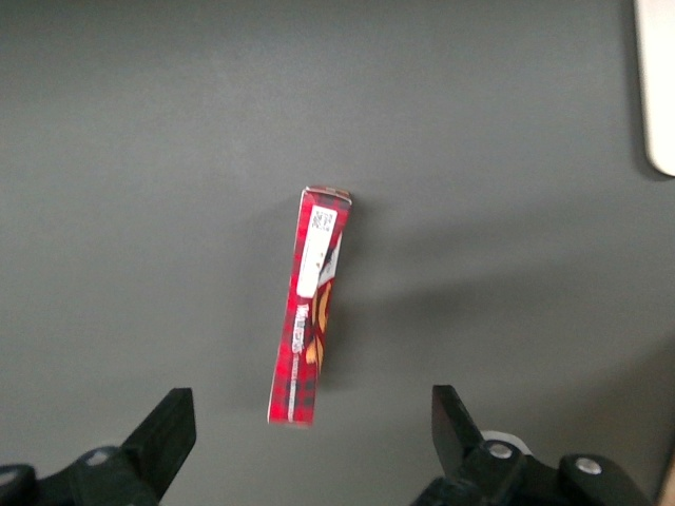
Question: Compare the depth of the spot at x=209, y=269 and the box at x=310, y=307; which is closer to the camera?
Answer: the box at x=310, y=307

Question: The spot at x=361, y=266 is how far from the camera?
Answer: approx. 43.6 centimetres

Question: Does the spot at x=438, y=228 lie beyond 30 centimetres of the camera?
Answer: yes

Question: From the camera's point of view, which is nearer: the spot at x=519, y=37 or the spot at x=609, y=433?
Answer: the spot at x=519, y=37

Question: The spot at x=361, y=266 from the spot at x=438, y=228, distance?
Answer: approx. 9.0 centimetres

